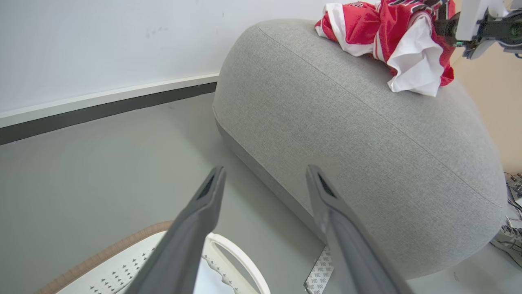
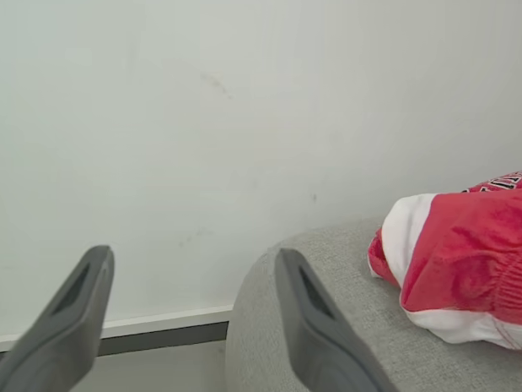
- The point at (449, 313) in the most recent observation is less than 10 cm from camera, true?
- no
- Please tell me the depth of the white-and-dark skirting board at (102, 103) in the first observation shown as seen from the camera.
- around 46.3 cm
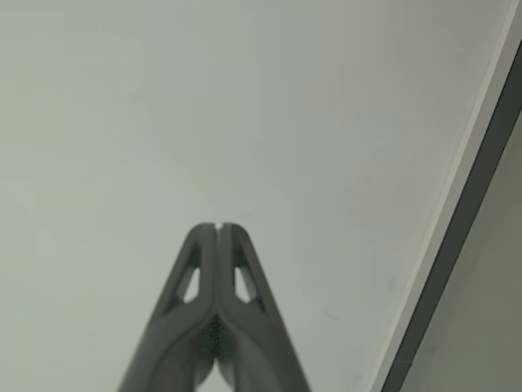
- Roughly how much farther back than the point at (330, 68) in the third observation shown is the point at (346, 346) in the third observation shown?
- around 27.2 cm
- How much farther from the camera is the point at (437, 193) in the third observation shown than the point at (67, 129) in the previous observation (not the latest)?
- 25.9 cm
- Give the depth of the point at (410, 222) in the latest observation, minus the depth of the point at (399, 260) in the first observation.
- 48.2 cm
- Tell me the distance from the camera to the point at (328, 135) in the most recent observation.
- around 70.2 cm
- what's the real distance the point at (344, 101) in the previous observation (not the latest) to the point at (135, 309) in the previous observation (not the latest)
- around 44.8 cm
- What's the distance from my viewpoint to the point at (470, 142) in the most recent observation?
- around 72.5 cm
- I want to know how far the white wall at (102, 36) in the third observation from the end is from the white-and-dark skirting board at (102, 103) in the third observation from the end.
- around 15.4 cm
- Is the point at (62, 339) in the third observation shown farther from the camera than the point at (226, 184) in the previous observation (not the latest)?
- yes
